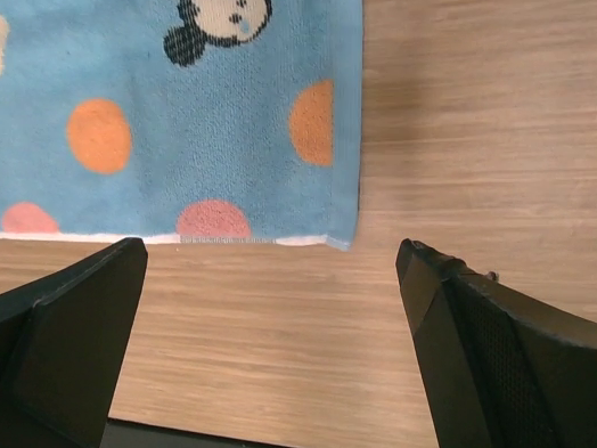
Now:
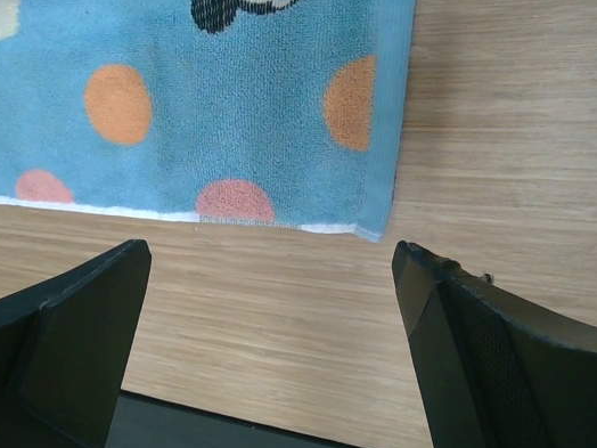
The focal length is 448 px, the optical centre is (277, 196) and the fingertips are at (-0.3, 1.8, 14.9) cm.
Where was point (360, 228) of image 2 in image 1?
[331, 238]
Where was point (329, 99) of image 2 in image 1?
[294, 120]
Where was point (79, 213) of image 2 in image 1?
[64, 242]
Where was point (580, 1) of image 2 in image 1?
[504, 24]
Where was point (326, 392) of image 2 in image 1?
[312, 403]
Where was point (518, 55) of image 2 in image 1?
[457, 72]
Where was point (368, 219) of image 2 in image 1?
[338, 229]
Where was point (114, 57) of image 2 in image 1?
[94, 92]
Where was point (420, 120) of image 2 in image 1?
[377, 135]
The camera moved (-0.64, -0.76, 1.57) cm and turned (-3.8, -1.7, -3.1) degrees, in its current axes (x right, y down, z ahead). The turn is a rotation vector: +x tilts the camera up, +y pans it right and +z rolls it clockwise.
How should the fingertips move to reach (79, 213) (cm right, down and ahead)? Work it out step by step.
Match in image 1: (64, 242)
Lens distortion: small
Without the rotation = (64, 242) rotated by (3.8, 1.7, 3.1) degrees = (79, 201)
Disparity in y = 201 - 213 = -12 px
Pixels from centre = 201 - 196 = 5 px
Depth = (focal length × move down - pixels from centre × move ahead) / disparity = (448 × (-0.76) - 5 × 1.57) / (-12) = (-340.48 - 7.85) / (-12) = -348.33 / (-12) = 29.0 cm
Right of the camera = (x - centre x) × depth / focal length = (79 - 277) × 29.0 / 448 = -12.8 cm
Down from the camera = (y - centre y) × depth / focal length = (213 - 196) × 29.0 / 448 = 1.1 cm
Offset = (right, down, depth) - fingertips = (-12.8, 1.1, 29.0) - (-0.3, 1.8, 14.9) = (-12.5, -0.7, 14.1) cm
Between the fingers? no
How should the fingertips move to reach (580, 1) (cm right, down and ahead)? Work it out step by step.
Match in image 1: (504, 24)
Lens distortion: small
Without the rotation = (504, 24) rotated by (3.8, 1.7, 3.1) degrees = (538, -1)
Disparity in x = 538 - 580 = -42 px
Pixels from centre = 538 - 277 = 261 px
Depth = (focal length × move right - pixels from centre × move ahead) / disparity = (448 × (-0.64) - 261 × 1.57) / (-42) = (-286.72 - 409.77) / (-42) = -696.49 / (-42) = 16.6 cm
Right of the camera ≈ 11.4 cm
Down from the camera ≈ -7.3 cm
Offset = (right, down, depth) - fingertips = (11.4, -7.3, 16.6) - (-0.3, 1.8, 14.9) = (11.7, -9.1, 1.7) cm
Between the fingers? no
